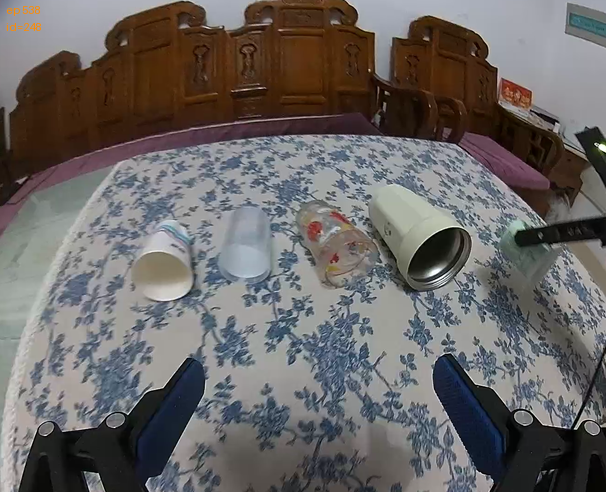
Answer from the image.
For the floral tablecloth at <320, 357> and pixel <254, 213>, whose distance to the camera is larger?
pixel <254, 213>

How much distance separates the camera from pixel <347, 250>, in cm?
36.5 cm

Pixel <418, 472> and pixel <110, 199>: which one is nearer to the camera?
pixel <418, 472>

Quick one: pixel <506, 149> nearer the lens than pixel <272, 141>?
no

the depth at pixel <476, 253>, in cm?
37.7 cm

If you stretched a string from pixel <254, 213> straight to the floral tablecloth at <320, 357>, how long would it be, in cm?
18.7 cm

